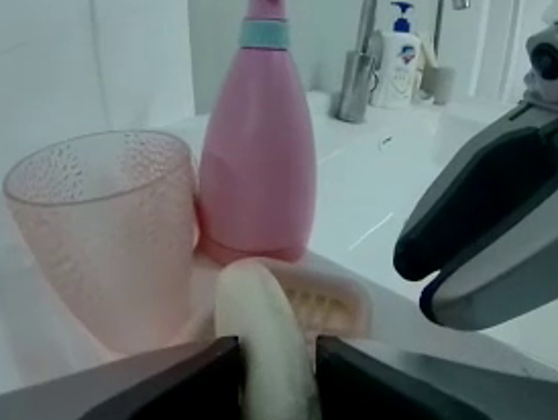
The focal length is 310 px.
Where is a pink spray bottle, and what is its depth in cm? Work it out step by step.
Pixel: (257, 147)
Endpoints: (214, 108), (308, 108)
Size in the image = 308 - 214 = 94 px
Real size ≈ 5.4 cm
Depth = focal length * real size / size in the image = 310 * 5.4 / 94 = 17.8 cm
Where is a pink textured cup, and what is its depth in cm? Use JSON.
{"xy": [102, 219], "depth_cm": 9.1}
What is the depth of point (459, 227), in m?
0.140
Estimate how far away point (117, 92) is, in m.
0.256
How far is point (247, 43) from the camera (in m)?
0.158
